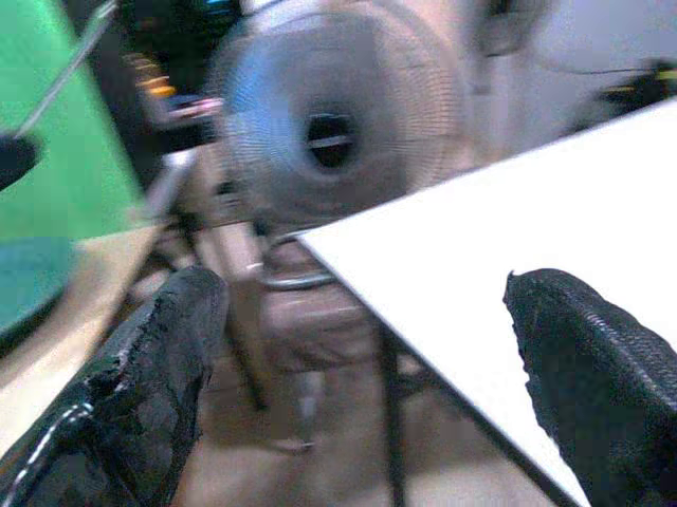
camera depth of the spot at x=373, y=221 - 458 mm.
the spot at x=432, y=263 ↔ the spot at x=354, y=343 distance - 431 mm.
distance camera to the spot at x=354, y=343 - 769 mm.
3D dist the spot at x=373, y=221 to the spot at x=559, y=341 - 383 mm.
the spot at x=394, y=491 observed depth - 630 mm.
